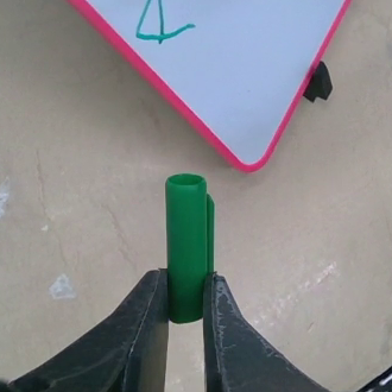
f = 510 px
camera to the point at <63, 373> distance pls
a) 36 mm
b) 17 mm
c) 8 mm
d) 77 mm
d) 77 mm
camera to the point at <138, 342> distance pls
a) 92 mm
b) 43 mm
a) 92 mm
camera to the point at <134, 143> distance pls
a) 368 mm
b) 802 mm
a) 368 mm
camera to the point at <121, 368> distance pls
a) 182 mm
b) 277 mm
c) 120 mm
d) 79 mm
d) 79 mm
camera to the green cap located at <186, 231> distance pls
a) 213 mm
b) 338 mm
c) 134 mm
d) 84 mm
c) 134 mm
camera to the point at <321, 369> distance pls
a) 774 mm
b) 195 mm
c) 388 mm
c) 388 mm
